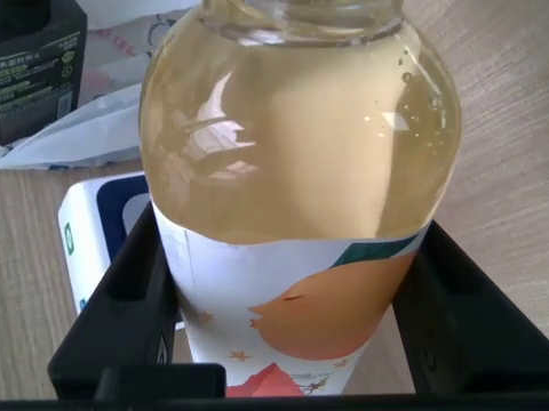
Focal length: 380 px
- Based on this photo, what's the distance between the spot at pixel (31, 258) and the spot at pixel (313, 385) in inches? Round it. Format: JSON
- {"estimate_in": 8}
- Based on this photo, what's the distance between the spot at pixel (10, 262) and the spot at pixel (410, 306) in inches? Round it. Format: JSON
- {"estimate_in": 9}
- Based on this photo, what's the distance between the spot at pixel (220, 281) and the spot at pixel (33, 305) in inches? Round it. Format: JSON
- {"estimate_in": 7}
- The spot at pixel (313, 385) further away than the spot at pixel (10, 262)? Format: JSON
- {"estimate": false}
